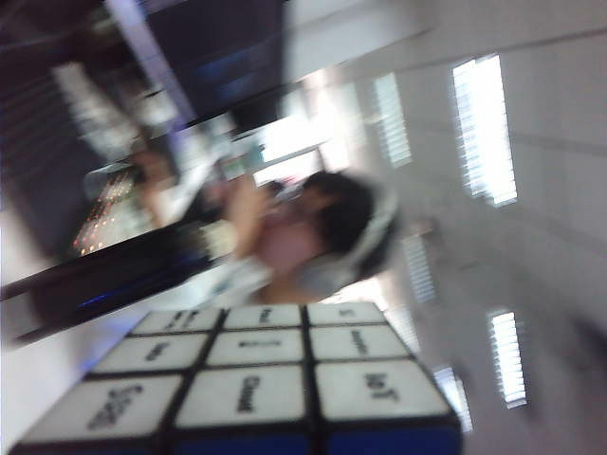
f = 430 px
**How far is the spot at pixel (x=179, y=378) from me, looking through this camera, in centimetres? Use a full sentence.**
In camera coordinates, the spot at pixel (x=179, y=378) has a depth of 7 centimetres.

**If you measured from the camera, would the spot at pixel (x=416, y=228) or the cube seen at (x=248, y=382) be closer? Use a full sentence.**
Of the two, the spot at pixel (x=416, y=228) and the cube seen at (x=248, y=382), the one nearest the camera is the cube seen at (x=248, y=382).

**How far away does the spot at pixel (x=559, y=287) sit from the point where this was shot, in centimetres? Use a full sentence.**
The spot at pixel (x=559, y=287) has a depth from the camera of 294 centimetres.

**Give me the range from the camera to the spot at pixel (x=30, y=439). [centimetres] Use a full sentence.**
The spot at pixel (x=30, y=439) sits 6 centimetres from the camera.

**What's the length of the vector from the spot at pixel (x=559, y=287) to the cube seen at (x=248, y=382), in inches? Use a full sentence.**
distance from the spot at pixel (x=559, y=287) to the cube seen at (x=248, y=382) is roughly 132 inches

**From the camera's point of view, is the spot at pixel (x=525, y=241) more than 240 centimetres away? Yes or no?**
Yes.

